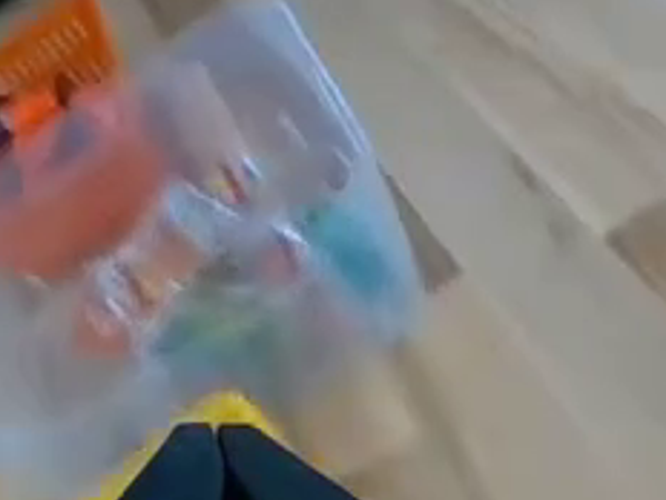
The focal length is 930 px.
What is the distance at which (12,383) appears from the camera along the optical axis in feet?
1.39

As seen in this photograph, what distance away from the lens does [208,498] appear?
8.2cm

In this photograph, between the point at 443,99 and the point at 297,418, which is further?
the point at 443,99

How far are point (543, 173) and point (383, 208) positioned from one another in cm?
6.3

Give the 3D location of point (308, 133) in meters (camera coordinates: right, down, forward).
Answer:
(-0.013, -0.052, 0.429)

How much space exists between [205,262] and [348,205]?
6.4 cm

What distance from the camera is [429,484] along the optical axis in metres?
0.32

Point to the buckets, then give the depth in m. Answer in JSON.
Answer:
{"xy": [208, 242], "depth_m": 0.394}

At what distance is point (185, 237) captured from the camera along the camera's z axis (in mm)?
393

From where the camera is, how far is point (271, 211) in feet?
1.35

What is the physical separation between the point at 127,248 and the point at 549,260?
0.577 ft

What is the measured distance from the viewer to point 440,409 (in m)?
0.33

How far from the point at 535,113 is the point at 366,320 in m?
0.11

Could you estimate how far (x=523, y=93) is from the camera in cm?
40.7

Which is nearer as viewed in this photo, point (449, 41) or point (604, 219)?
point (604, 219)

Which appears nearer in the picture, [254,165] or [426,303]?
[426,303]

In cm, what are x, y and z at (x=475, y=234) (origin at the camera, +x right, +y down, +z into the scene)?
(5.1, -0.5, 37.3)

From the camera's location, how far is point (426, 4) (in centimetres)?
46.7
